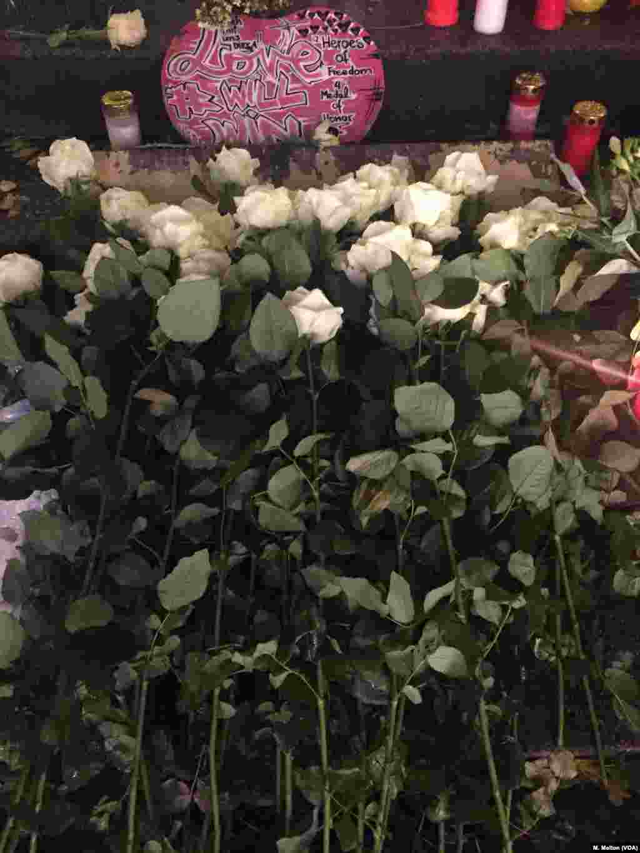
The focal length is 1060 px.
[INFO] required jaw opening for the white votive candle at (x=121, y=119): 0.05 metres
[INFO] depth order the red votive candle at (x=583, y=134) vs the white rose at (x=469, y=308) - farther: The red votive candle
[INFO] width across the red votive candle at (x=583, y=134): 0.06 metres
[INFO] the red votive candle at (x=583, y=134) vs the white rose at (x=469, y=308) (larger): The red votive candle
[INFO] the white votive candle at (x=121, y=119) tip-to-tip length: 0.09 metres
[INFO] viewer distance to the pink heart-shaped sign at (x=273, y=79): 1.85 metres
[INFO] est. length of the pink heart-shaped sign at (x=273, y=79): 0.39 metres
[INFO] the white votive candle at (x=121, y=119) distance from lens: 1.66 metres
